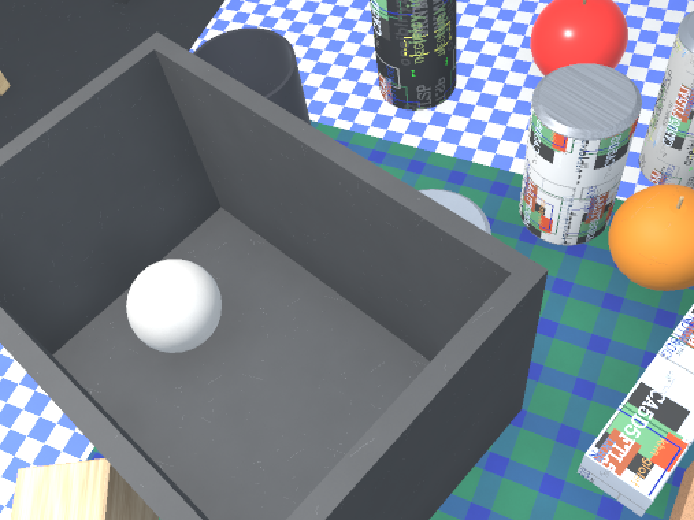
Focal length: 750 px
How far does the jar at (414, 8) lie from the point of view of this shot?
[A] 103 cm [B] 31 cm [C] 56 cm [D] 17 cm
[C]
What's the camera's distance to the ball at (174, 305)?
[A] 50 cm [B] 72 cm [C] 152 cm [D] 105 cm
[A]
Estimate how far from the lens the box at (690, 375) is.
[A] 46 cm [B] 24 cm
[A]
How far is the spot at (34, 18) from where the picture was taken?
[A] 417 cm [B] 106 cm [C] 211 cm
[C]
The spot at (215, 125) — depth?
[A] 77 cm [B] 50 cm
[B]
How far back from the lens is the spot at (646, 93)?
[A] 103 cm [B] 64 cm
[B]
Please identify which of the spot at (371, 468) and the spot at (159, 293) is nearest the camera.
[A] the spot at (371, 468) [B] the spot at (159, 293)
[A]
